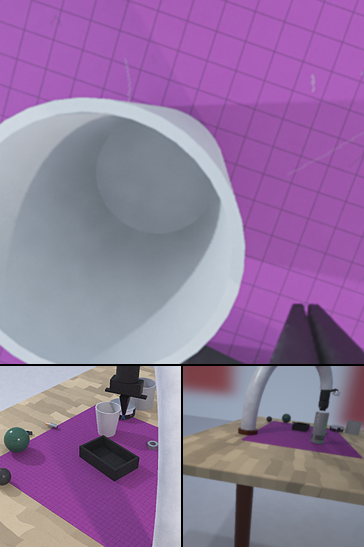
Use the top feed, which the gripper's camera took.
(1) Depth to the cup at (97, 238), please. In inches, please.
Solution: roughly 8.0 in
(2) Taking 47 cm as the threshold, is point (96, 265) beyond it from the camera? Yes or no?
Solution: no
